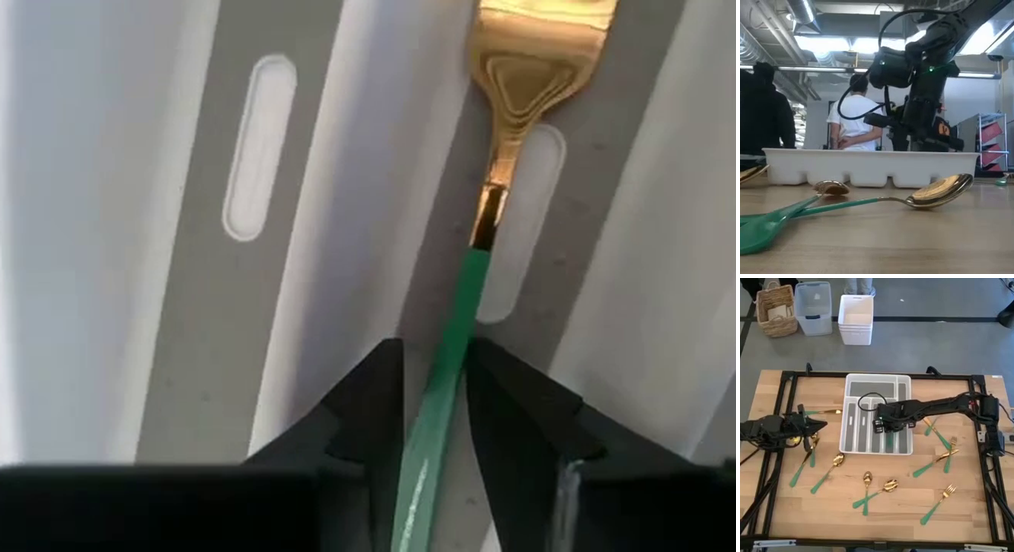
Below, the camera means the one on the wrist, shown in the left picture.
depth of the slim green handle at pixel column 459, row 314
Maybe 0.100 m.
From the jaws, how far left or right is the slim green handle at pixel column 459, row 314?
For the slim green handle at pixel column 459, row 314: 0.003 m to the right.
